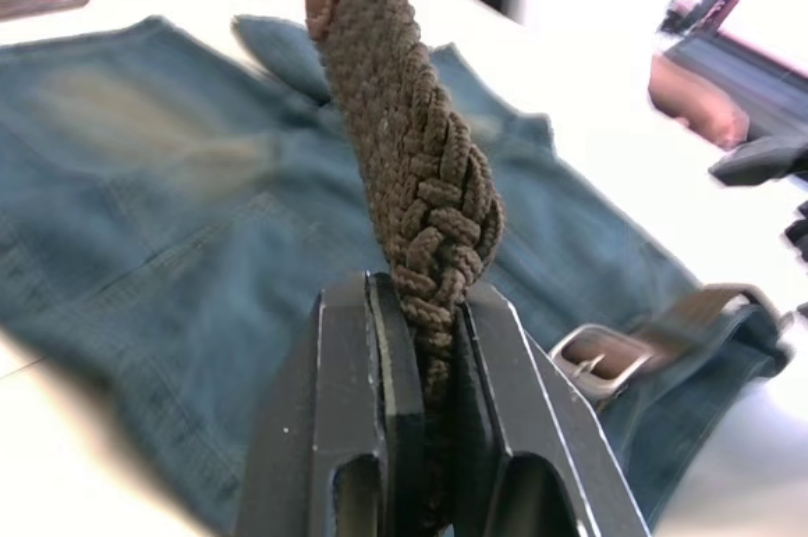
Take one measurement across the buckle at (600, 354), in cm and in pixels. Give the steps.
Physical size: about 4.0 cm
Endpoints: (576, 329), (627, 381)
Size in the image = sqrt((627 - 576)^2 + (381 - 329)^2) = 73 px
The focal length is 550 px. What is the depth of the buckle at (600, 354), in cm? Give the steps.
Depth = focal length * physical size / size in the image = 550 * 4.0 / 73 = 30.1 cm
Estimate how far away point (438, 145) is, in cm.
7.7
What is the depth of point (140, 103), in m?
0.37
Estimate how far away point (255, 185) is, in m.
0.34
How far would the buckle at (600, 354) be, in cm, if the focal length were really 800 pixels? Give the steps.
Depth = focal length * physical size / size in the image = 800 * 4.0 / 73 = 43.8 cm
